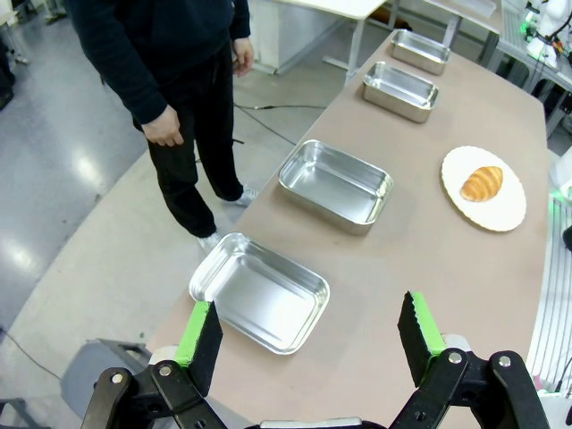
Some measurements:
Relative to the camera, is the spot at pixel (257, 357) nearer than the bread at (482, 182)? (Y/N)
Y
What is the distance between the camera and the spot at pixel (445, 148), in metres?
0.678 metres
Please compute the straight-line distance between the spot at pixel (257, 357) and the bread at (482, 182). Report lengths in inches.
21.4 inches
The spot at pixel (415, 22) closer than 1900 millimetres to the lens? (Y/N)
N
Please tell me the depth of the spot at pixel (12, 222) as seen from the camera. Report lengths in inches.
61.5 inches
